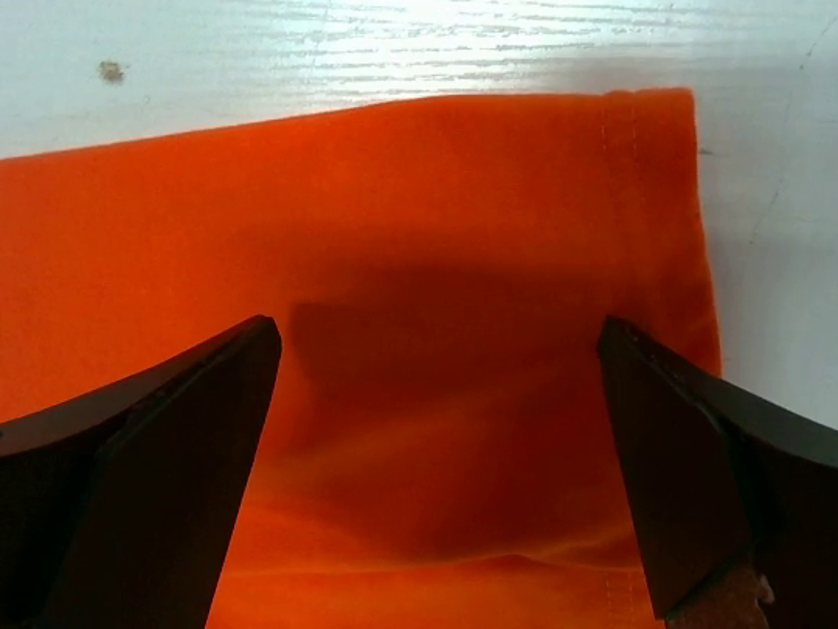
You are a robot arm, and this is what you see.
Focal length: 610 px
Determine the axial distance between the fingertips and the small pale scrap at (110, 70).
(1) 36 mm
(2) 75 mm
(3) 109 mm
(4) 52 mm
4

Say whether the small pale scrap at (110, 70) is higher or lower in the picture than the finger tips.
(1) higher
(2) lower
1

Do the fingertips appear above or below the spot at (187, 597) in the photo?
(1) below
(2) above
2

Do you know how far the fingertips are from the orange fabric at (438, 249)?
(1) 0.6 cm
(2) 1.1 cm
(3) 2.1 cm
3

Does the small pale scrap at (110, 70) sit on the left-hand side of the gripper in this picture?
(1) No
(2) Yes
2

